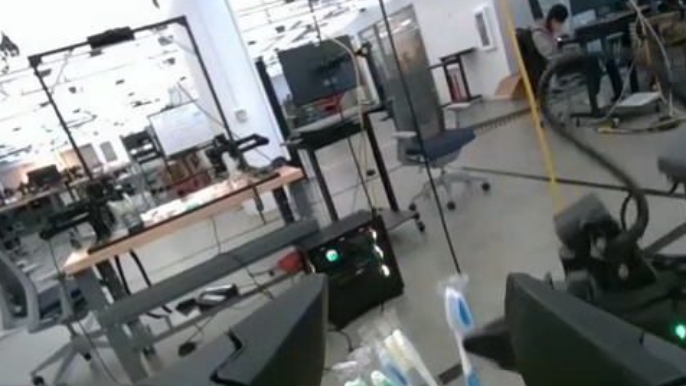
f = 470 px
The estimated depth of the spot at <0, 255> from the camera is 2.8 meters.
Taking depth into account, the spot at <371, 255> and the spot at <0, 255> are 2.2 meters apart.
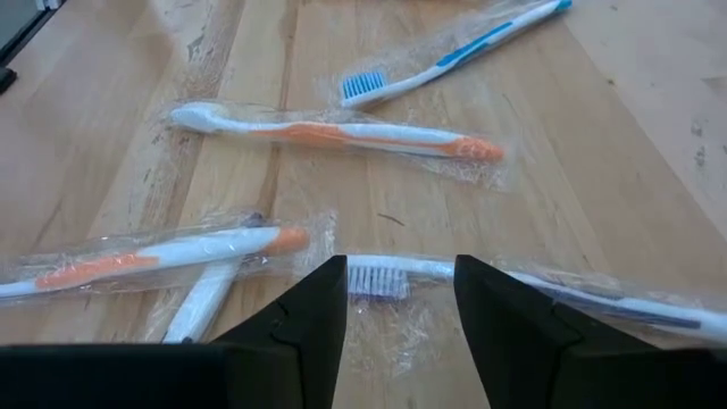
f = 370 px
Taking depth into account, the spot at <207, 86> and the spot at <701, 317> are 0.3 meters apart.
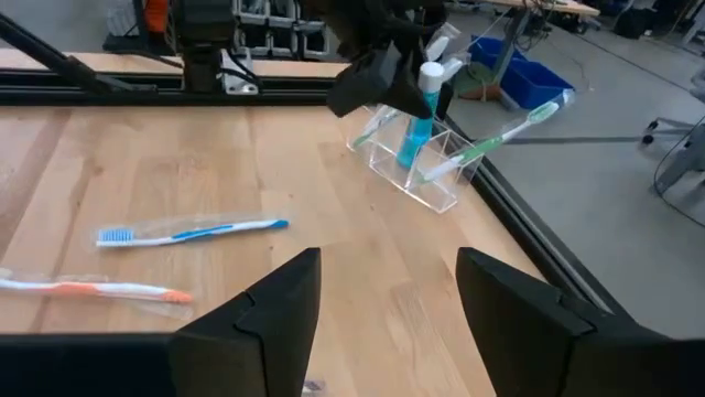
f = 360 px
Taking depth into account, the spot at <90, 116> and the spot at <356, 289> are 0.4 meters apart.
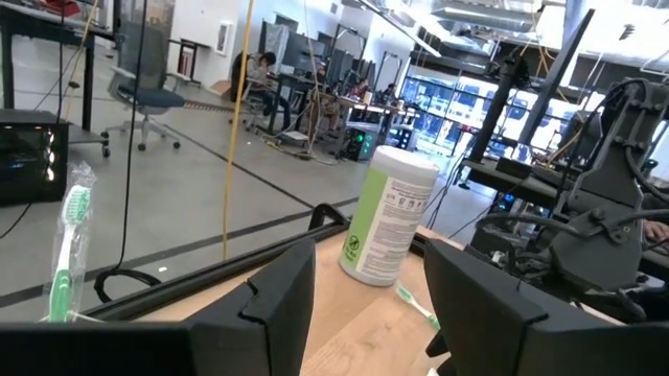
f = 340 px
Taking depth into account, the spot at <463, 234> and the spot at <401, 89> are 2.8 meters apart.
